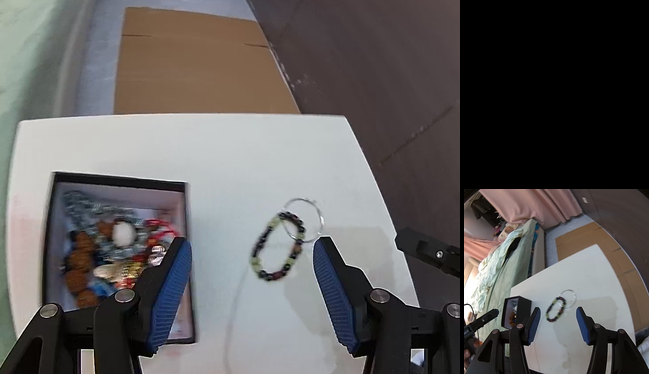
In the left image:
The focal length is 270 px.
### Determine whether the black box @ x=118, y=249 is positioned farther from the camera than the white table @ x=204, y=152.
no

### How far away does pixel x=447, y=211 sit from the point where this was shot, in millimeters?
around 508 mm

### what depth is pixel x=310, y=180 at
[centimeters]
around 31.3 cm

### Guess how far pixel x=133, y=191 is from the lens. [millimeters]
around 198 mm

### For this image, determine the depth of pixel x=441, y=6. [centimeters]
around 41.2 cm

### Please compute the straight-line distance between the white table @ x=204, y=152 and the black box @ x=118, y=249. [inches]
around 5.5 in

